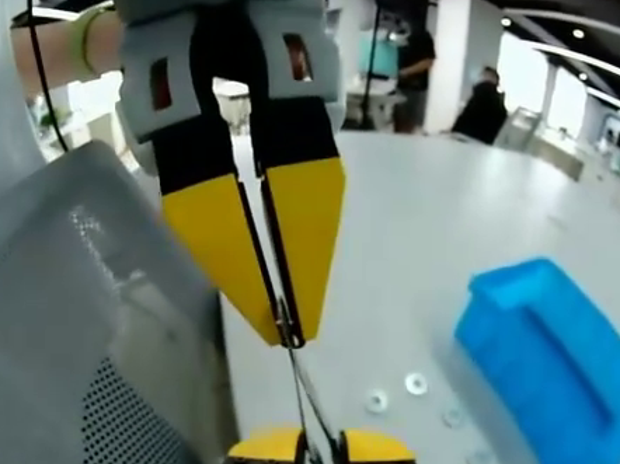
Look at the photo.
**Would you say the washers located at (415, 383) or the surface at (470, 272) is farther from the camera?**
the surface at (470, 272)

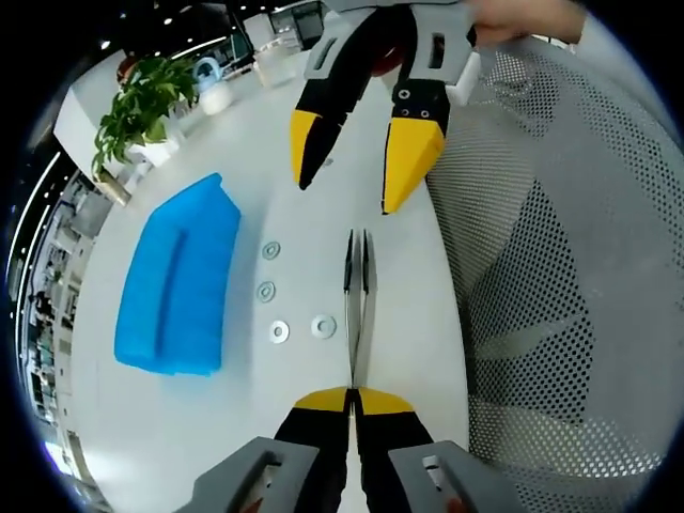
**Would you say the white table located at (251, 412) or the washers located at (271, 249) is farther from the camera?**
the washers

